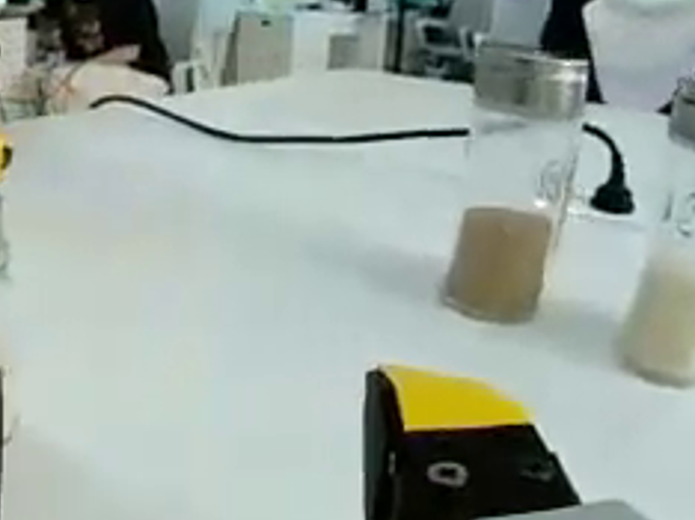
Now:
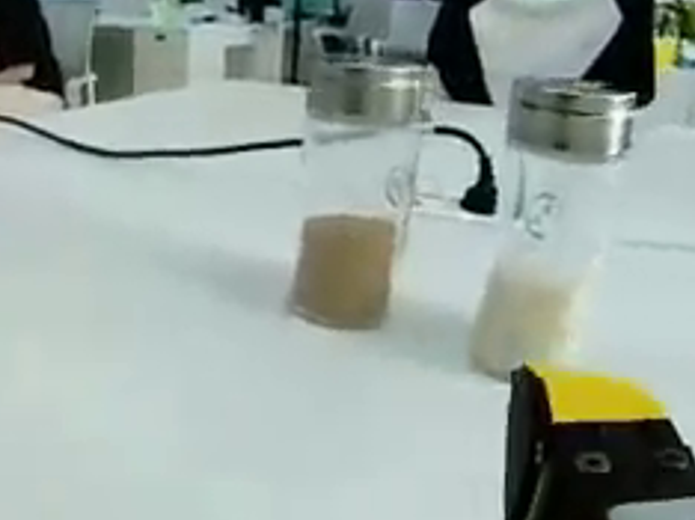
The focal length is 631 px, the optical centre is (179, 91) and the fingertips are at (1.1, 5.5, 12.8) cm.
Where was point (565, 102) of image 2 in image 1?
out of view
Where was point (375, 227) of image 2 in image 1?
[530, 221]
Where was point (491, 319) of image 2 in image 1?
[644, 318]
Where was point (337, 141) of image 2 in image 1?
[498, 132]
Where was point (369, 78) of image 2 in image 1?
[537, 70]
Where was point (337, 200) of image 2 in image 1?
[494, 193]
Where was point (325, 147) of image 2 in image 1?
[488, 137]
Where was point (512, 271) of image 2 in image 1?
[663, 271]
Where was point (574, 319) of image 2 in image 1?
out of view
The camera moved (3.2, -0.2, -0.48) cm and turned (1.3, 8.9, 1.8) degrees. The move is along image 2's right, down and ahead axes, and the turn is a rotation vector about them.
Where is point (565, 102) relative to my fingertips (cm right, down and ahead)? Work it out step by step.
Match in image 1: out of view, so can't triangulate
Estimated depth ≈ 19.9 cm
Right of the camera ≈ 14.1 cm
Down from the camera ≈ 0.4 cm
From the fingertips = (right, down, depth) − fingertips = (14.1, 0.4, 19.9) − (1.1, 5.5, 12.8) = (13.0, -5.1, 7.1) cm
If I closed now, would that point be between the fingertips? no
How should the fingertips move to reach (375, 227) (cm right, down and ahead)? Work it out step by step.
Match in image 1: (530, 221)
Lens distortion: too large to triangulate
Estimated depth ≈ 26.7 cm
Right of the camera ≈ 8.8 cm
Down from the camera ≈ 6.1 cm
From the fingertips = (right, down, depth) − fingertips = (8.8, 6.1, 26.7) − (1.1, 5.5, 12.8) = (7.7, 0.6, 13.9) cm
If I closed now, would that point be between the fingertips? no
